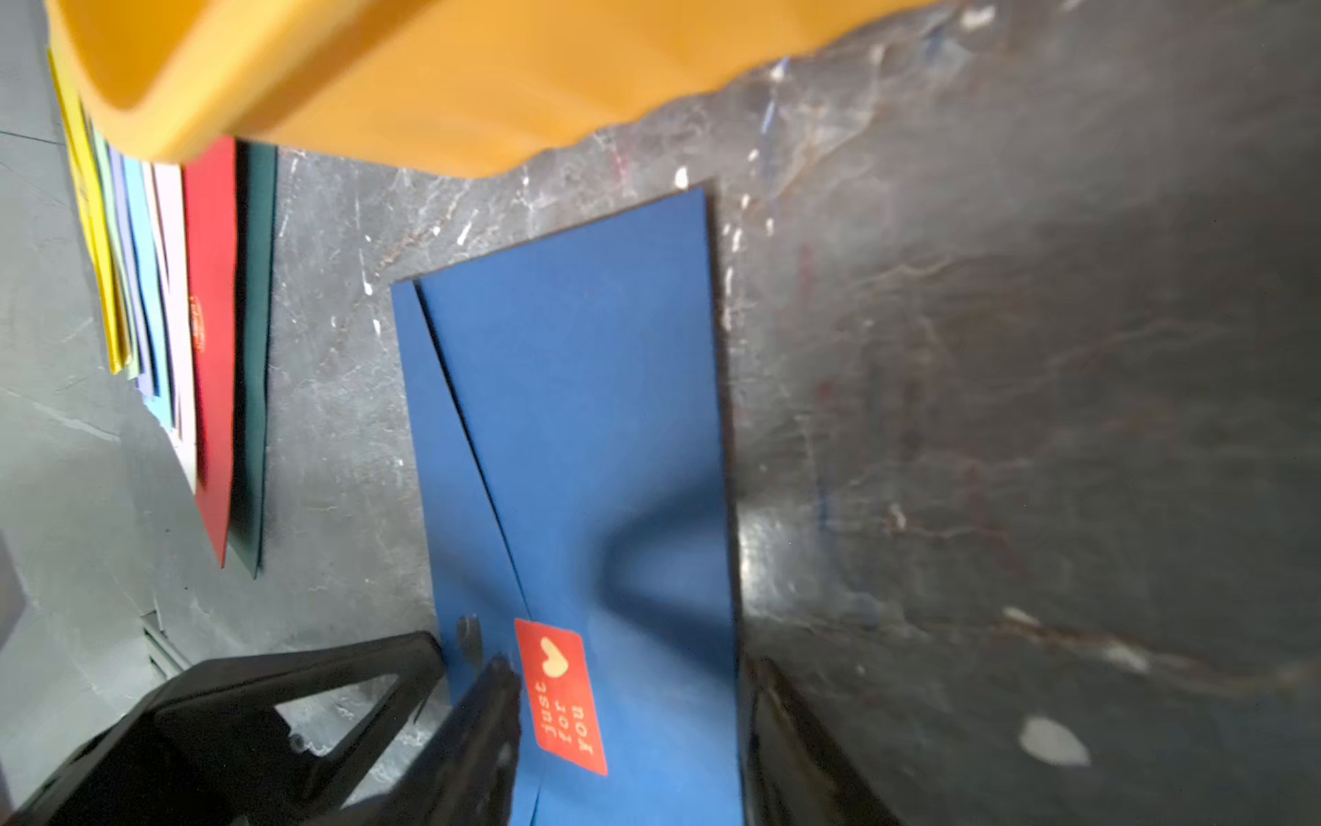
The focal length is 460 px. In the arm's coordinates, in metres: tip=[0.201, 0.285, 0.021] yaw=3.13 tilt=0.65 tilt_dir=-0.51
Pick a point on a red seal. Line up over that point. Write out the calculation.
Red seal: at (563, 699)
Spot straight below the gripper: (670, 644)
Offset right in the image ~ -0.034 m
Offset up in the image ~ -0.029 m
Image right, in the arm's axes = (cos(yaw), sin(yaw)) = (cos(3.13), sin(3.13)) = (-1.000, 0.012)
Image up, in the arm's axes = (-sin(yaw), cos(yaw)) = (-0.012, -1.000)
Move = offset right * image right + offset up * image up = -0.034 * (-1.000, 0.012) + (-0.029) * (-0.012, -1.000) = (0.034, 0.029) m
Target = tip + move = (0.201, 0.285) + (0.034, 0.029) = (0.235, 0.314) m
Distance to move = sqrt(0.034**2 + 0.029**2) = 0.045 m
Lined up before moving (within 0.02 m)? 0.045 >= 0.02, so no
